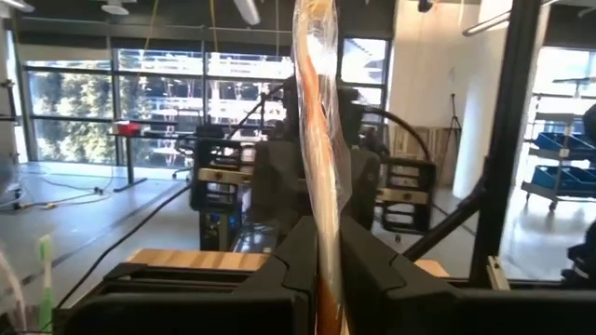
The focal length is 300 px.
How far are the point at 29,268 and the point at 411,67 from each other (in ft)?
14.672

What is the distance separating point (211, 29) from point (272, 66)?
94.7 cm

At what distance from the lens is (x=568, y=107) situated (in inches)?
144.39

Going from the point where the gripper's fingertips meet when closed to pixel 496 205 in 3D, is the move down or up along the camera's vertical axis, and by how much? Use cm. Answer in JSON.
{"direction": "down", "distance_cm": 4.4}

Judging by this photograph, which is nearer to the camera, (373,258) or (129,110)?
(373,258)

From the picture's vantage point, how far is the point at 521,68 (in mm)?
501

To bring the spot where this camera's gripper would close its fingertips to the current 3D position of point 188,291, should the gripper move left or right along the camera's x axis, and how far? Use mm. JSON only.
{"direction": "left", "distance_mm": 225}

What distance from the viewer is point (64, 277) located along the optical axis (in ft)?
6.759

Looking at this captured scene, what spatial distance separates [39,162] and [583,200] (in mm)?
7322

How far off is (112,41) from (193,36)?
44.78 inches

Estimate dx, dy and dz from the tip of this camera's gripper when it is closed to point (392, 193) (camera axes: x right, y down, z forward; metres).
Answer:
(0.060, -0.002, 0.120)

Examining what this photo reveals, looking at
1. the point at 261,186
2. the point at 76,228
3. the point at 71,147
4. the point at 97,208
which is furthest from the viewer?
the point at 71,147

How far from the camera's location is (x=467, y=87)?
159.25 inches

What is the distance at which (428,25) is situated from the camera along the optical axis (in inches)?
157.15

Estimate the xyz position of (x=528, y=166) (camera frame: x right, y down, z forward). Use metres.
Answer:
(3.003, -0.057, 3.920)

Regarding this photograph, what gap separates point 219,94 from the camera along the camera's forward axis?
417.4 centimetres

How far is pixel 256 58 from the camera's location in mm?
4087

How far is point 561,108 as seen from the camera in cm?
370.4

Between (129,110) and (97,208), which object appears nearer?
(97,208)

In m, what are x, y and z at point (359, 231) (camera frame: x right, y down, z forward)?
(0.018, 0.018, 0.091)

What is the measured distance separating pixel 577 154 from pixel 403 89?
7.145 feet

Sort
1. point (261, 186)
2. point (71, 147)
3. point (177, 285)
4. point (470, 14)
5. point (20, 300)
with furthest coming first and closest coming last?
1. point (71, 147)
2. point (470, 14)
3. point (177, 285)
4. point (20, 300)
5. point (261, 186)

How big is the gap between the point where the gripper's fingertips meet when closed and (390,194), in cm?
13.4

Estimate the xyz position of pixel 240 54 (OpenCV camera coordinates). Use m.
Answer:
(-0.803, -1.576, 4.085)

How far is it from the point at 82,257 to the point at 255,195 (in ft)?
9.074

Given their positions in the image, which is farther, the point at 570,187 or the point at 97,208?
the point at 570,187

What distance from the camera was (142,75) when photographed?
416.8cm
